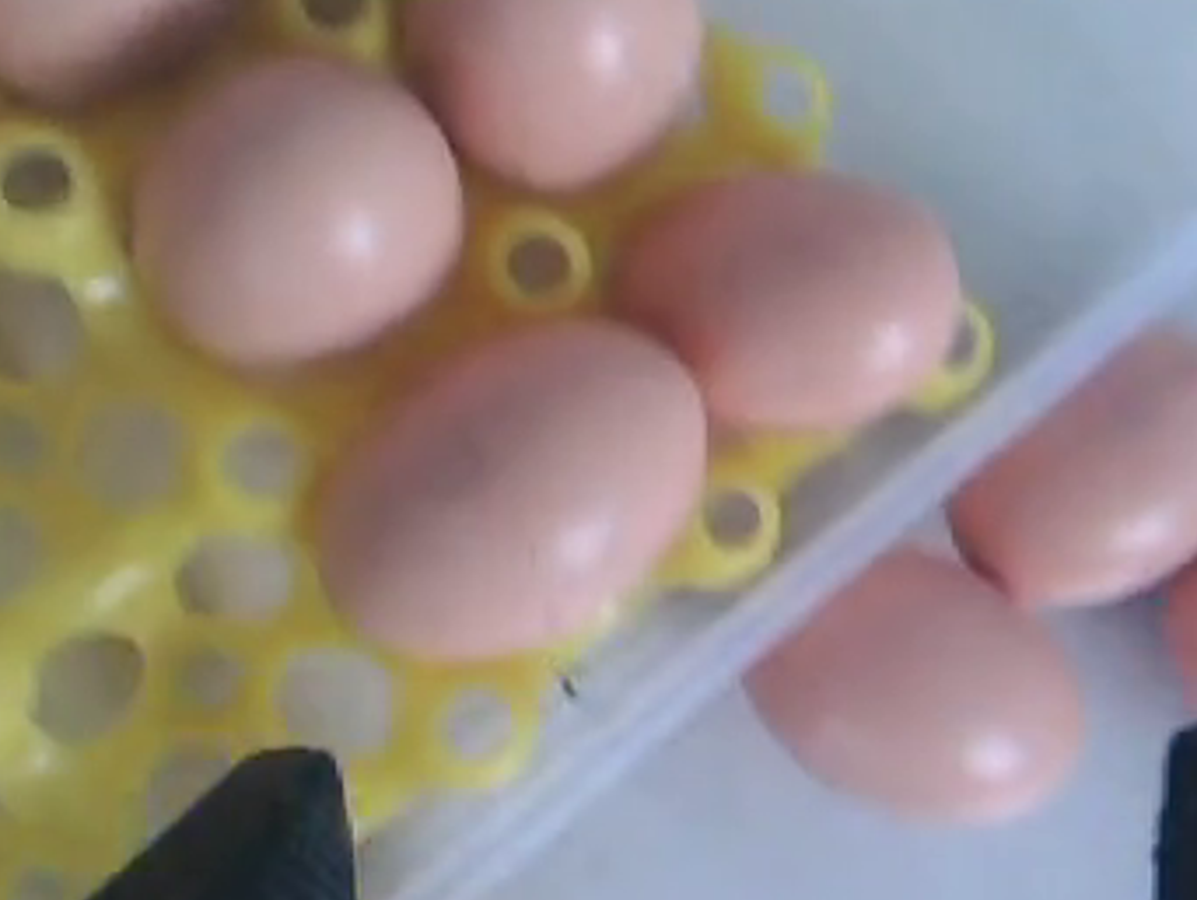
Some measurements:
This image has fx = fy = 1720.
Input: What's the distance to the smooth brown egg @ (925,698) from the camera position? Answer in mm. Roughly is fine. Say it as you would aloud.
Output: two hundred fifty-eight millimetres
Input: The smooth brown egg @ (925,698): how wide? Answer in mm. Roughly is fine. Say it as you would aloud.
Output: forty-five millimetres
